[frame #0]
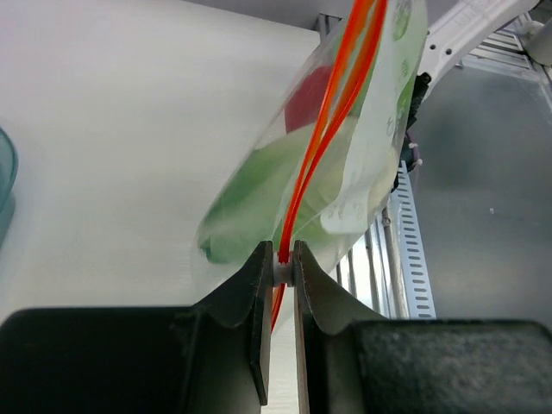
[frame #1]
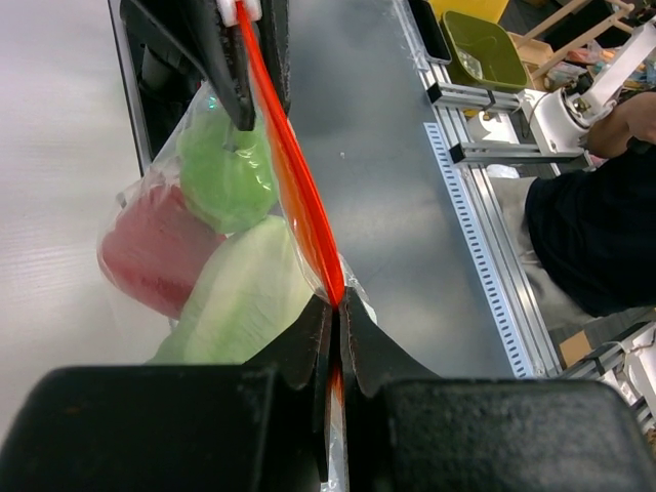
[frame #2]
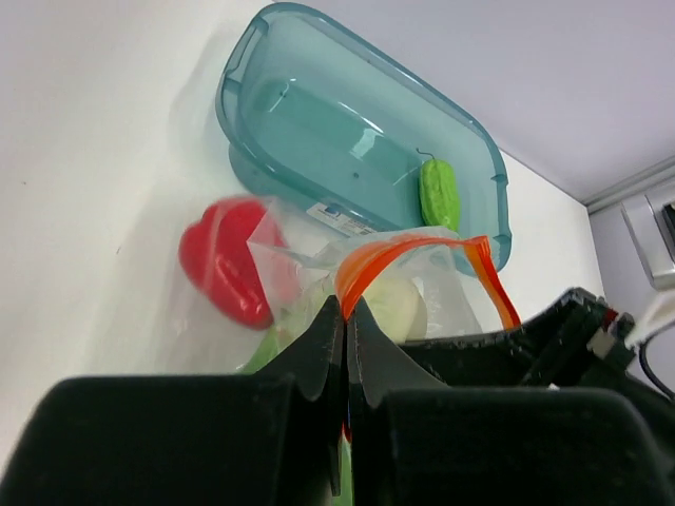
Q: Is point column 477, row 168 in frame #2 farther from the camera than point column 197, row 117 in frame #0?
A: yes
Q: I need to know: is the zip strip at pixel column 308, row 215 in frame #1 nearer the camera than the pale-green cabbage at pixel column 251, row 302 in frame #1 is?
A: yes
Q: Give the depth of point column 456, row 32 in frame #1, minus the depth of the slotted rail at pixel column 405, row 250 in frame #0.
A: 911 mm
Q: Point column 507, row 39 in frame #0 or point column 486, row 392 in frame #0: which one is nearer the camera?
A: point column 486, row 392 in frame #0
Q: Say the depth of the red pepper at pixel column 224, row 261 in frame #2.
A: 329 mm
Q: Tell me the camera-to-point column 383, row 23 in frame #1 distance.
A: 740 mm
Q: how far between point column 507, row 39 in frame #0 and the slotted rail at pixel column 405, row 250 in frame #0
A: 682 mm
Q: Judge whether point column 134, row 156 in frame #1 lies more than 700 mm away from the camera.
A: no
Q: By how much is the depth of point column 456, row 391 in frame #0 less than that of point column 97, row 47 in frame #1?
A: 412 mm
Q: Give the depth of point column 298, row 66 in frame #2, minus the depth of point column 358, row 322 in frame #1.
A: 404 mm
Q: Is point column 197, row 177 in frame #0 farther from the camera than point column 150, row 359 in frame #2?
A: yes
